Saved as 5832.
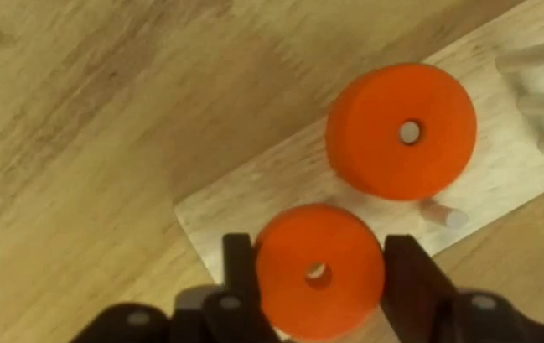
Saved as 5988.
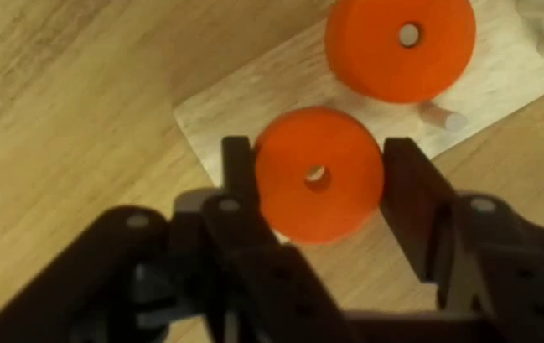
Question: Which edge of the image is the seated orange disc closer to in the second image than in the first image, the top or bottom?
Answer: top

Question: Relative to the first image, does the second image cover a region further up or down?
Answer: down

